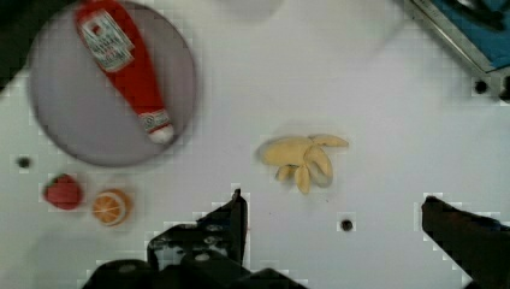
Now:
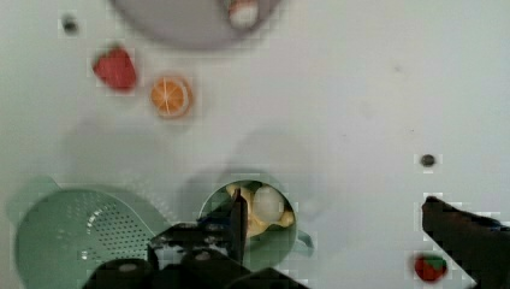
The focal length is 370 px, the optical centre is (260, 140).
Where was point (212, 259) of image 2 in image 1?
on the gripper
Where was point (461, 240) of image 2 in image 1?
on the gripper
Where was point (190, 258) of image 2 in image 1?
on the gripper
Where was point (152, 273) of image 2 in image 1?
on the gripper
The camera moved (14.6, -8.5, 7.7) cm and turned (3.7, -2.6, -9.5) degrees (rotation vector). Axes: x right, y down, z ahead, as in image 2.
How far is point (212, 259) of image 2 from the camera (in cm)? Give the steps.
Match in image 1: it moves with the camera, so can't triangulate
Depth ≈ 9.9 cm
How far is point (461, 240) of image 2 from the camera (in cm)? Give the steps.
Match in image 1: it moves with the camera, so can't triangulate
Depth ≈ 14.0 cm
